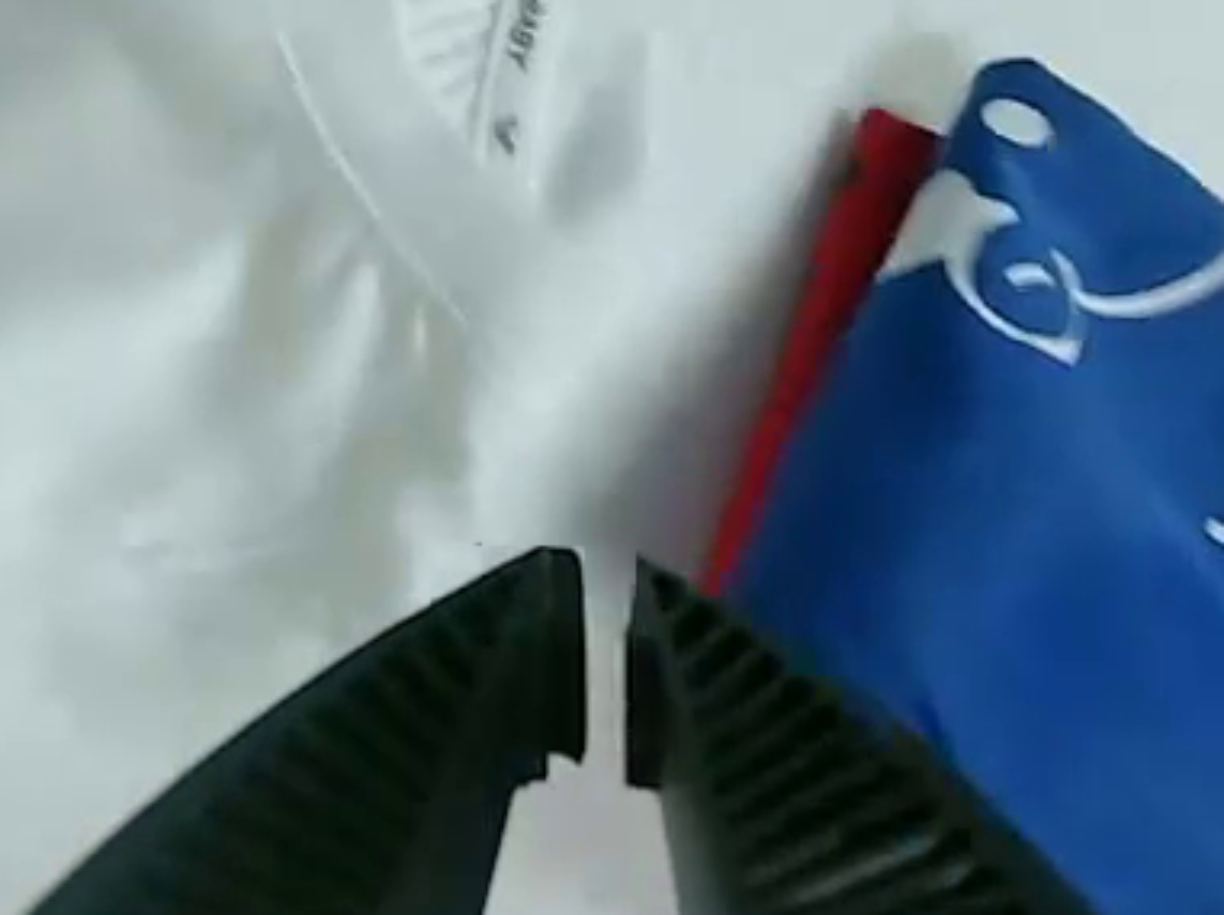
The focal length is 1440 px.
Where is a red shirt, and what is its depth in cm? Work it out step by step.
Position in the image: (817, 345)
Edges: (737, 570), (903, 117)
Span in the image = √((903 - 737)² + (570 - 117)²) = 482 px
Actual span ≈ 9.1 cm
Distance = focal length × actual span / span in the image = 1440 × 9.1 / 482 = 27.2 cm
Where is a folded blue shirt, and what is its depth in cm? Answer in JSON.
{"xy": [1215, 582], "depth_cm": 25.4}
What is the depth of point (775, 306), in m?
0.270
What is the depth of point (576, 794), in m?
0.245
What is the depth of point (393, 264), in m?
0.242
